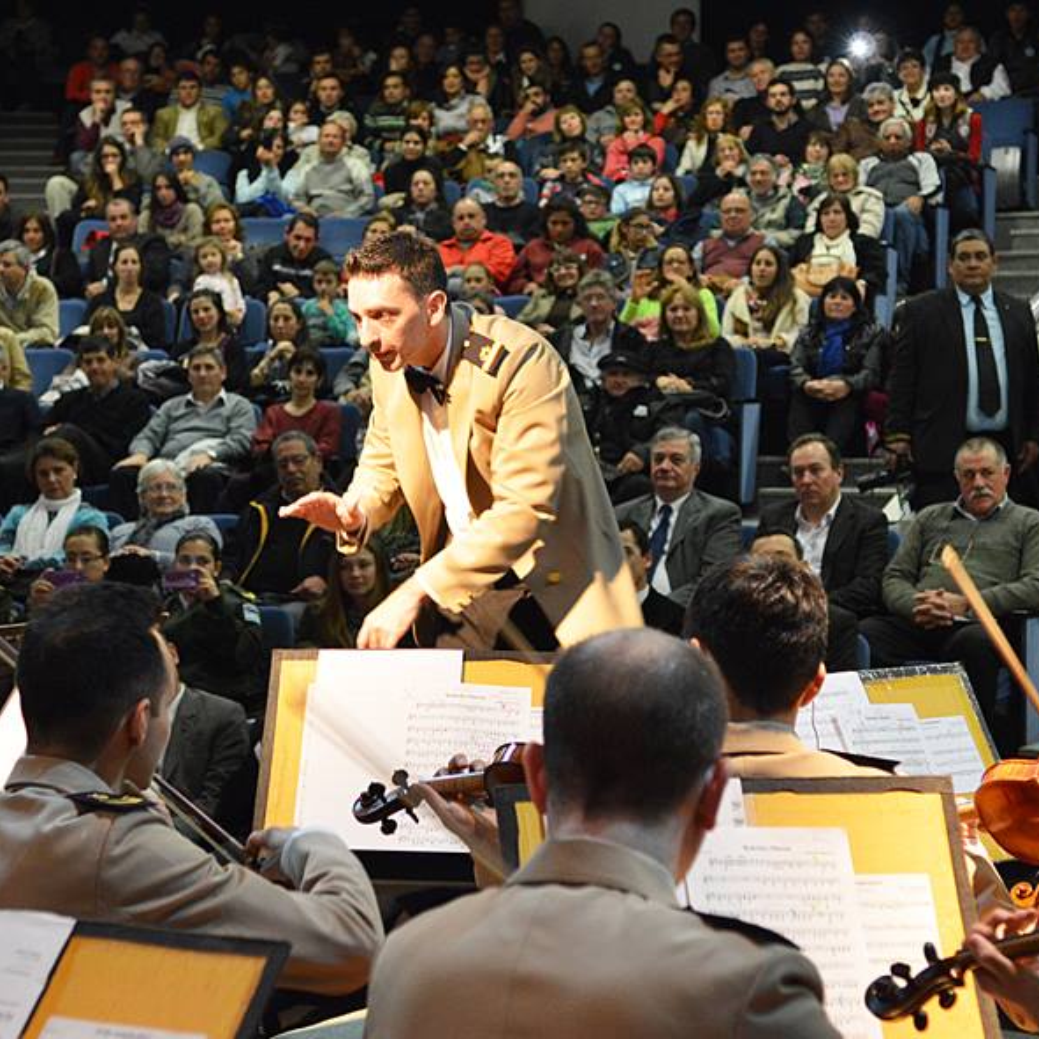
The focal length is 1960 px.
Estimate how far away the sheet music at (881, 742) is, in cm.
377.9
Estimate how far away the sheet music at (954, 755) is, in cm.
379.3
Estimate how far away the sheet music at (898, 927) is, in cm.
228.3
